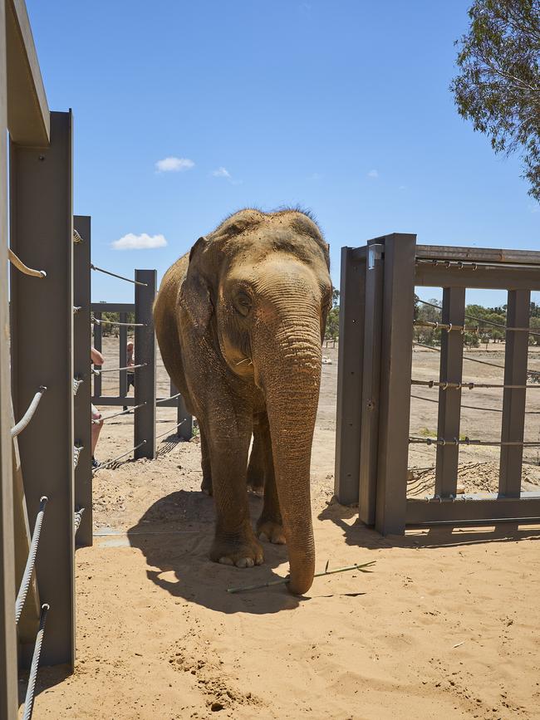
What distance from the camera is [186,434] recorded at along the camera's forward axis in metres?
9.82

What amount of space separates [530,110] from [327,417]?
889cm

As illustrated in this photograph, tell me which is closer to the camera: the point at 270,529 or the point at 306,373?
the point at 306,373

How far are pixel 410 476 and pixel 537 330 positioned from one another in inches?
79.3

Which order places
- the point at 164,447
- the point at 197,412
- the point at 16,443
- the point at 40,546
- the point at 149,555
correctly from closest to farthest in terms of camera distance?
the point at 16,443 < the point at 40,546 < the point at 149,555 < the point at 197,412 < the point at 164,447

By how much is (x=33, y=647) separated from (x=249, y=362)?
2150 millimetres

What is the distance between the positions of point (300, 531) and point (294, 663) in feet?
2.53

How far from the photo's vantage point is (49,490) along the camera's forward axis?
8.71 ft

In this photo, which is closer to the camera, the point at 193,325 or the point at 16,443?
the point at 16,443

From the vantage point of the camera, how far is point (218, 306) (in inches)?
170

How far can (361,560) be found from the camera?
176 inches

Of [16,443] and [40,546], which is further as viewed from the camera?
[40,546]

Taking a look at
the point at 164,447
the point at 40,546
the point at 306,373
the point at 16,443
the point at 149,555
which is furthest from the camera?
the point at 164,447

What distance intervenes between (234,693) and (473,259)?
3.97m

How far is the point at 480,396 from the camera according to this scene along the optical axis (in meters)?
18.1

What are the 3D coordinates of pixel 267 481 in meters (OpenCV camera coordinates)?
(-0.02, 0.99, 4.97)

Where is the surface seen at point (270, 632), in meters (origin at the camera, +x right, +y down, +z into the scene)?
(0.00, 1.45, 3.25)

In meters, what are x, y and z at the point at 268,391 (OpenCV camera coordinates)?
(-0.01, 0.19, 3.67)

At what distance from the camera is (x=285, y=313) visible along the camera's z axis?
3645mm

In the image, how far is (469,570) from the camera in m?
4.34

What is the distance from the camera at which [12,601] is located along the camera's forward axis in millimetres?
1221

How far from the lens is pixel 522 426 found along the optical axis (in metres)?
5.46

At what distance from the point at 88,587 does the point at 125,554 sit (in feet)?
2.52
